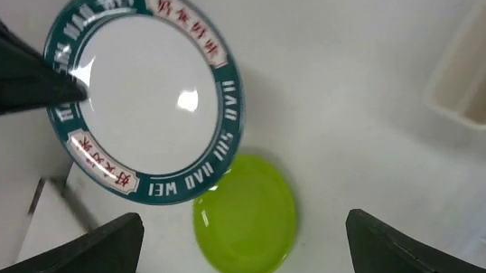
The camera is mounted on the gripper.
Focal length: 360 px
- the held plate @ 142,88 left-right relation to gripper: Left.
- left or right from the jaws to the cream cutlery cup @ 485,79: Right.
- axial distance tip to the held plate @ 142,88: 17.0 centimeters.
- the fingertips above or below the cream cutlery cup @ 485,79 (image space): Below.
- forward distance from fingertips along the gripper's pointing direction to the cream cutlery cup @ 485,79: 17.5 centimeters.
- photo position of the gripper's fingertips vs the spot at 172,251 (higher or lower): Higher.
